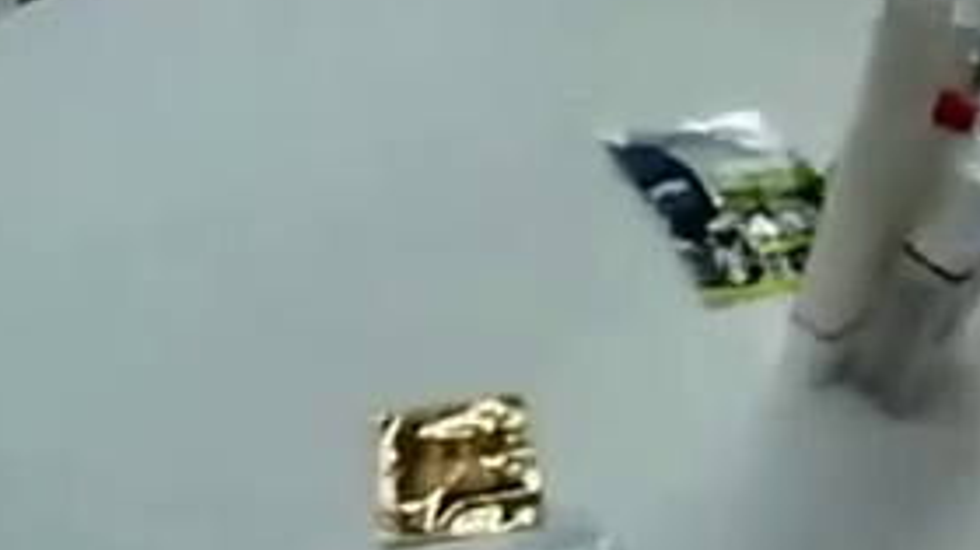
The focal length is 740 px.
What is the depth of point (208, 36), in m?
0.603
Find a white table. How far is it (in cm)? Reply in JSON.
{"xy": [239, 176], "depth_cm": 43.0}
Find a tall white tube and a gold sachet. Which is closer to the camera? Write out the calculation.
Tall white tube: pixel (876, 155), depth: about 23.4 cm
Gold sachet: pixel (460, 467), depth: about 28.4 cm
Comparison: 23.4 < 28.4
Closer: tall white tube
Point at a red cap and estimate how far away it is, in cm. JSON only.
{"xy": [957, 110], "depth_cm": 25.2}
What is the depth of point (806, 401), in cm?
30.9
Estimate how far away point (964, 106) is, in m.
0.252
